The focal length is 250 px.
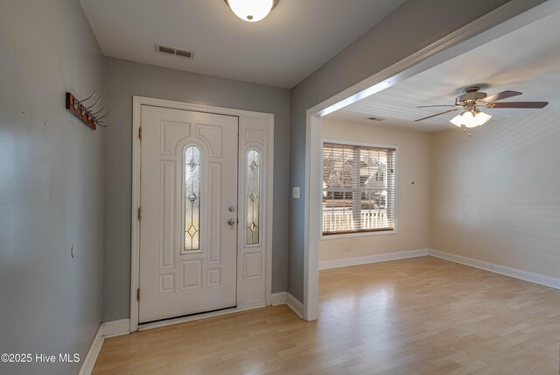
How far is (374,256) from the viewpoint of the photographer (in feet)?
15.7

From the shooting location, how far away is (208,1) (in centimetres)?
165

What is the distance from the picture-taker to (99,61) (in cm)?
218

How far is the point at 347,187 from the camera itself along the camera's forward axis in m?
4.60

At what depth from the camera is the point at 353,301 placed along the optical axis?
3088mm

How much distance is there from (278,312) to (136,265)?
5.22 ft

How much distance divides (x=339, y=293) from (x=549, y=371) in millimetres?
1907

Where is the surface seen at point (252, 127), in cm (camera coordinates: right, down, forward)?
(-32, -71, 289)

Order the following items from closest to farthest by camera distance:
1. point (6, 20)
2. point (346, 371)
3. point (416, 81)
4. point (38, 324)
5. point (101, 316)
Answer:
1. point (6, 20)
2. point (38, 324)
3. point (346, 371)
4. point (101, 316)
5. point (416, 81)

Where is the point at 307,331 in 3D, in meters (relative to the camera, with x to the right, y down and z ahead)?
(0.27, 1.42, 2.42)

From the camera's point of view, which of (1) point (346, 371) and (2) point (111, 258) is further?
(2) point (111, 258)

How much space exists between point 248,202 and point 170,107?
4.34 feet

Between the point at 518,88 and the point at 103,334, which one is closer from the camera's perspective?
the point at 103,334

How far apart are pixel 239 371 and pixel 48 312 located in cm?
132

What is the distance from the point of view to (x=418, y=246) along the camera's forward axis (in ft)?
17.3

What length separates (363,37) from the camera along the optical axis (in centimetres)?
197

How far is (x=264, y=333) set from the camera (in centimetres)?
238

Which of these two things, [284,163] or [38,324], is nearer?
[38,324]

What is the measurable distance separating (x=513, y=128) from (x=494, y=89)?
1721 millimetres

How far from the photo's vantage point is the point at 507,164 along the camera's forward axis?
420 centimetres

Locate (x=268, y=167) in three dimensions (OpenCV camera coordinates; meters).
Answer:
(-0.14, -0.24, 2.96)

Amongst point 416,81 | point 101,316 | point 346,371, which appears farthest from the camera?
point 416,81

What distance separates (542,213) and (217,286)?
16.1 ft
